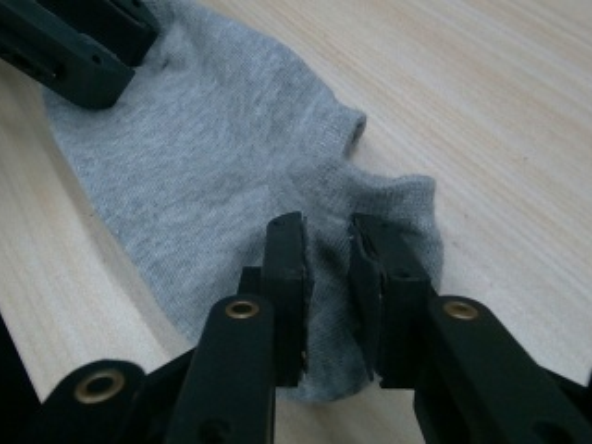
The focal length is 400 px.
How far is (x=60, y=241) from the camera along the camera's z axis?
0.134m

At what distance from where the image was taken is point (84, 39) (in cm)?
13.4

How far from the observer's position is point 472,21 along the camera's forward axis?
0.539ft

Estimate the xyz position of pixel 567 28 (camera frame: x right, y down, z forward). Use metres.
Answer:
(0.107, -0.076, 0.159)

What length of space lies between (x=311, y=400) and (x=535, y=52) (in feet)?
0.498

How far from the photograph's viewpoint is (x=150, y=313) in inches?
4.63

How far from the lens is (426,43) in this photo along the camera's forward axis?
0.528 ft

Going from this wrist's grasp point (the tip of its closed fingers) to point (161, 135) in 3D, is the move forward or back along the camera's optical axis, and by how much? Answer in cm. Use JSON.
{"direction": "forward", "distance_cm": 2.4}

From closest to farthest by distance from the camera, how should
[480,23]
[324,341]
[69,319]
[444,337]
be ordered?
[444,337], [324,341], [69,319], [480,23]

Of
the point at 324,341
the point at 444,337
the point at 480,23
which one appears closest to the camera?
the point at 444,337

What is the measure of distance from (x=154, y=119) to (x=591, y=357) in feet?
0.497

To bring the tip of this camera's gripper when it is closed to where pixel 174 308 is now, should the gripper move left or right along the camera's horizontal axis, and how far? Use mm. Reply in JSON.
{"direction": "left", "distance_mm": 38}

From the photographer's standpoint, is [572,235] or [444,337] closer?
[444,337]

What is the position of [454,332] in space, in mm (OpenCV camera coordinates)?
(24, 17, 62)

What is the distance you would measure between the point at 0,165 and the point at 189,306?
0.355 feet

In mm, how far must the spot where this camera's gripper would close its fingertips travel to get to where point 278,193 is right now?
19

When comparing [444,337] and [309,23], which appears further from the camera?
[309,23]

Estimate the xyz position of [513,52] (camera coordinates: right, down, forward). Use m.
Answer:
(0.084, -0.065, 0.155)

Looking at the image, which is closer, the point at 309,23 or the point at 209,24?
the point at 209,24

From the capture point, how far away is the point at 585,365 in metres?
0.107

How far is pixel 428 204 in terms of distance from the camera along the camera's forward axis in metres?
0.095

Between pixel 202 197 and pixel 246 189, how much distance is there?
1.4 centimetres

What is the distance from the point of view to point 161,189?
0.404 ft

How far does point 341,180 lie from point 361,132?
4.7 cm

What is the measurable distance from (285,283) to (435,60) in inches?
4.96

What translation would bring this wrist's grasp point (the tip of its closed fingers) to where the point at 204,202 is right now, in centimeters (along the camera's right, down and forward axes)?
(-3.5, -1.2, 0.6)

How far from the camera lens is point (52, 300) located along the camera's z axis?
125 millimetres
